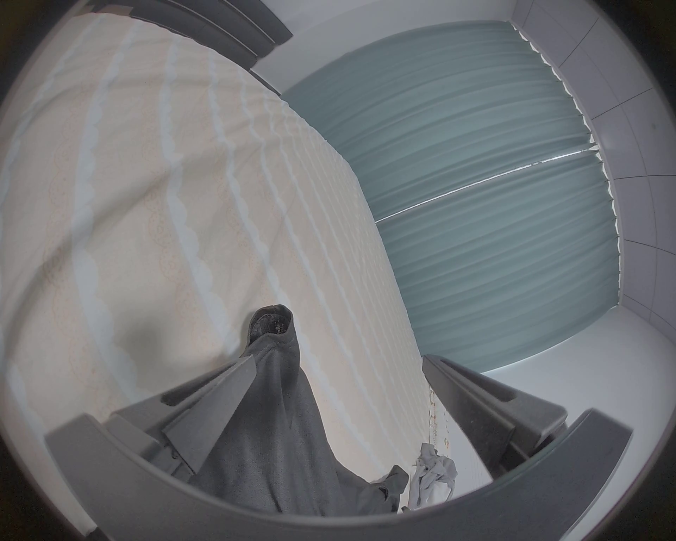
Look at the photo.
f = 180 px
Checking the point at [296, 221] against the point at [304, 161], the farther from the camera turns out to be the point at [304, 161].
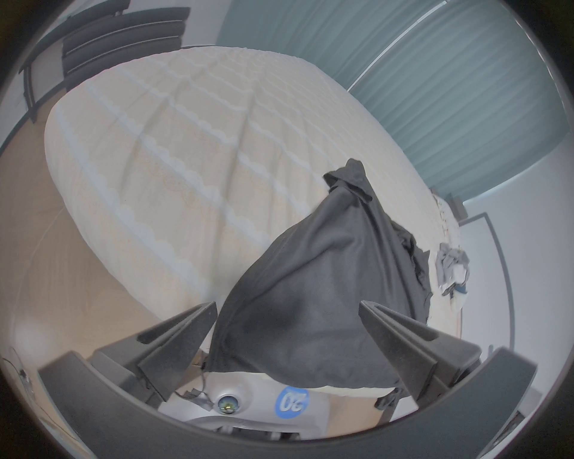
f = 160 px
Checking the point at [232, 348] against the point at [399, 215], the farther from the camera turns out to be the point at [399, 215].
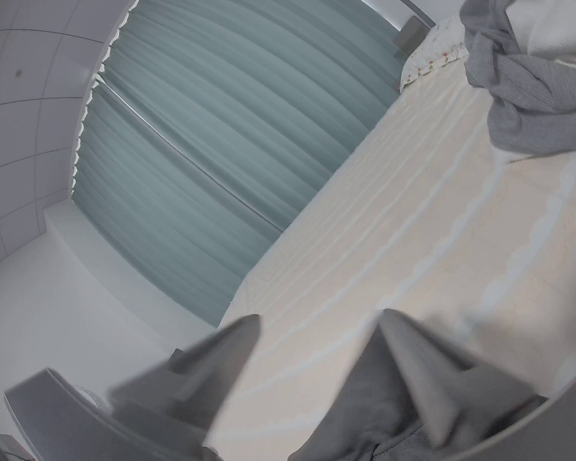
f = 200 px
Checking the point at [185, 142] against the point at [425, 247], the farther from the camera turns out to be the point at [185, 142].
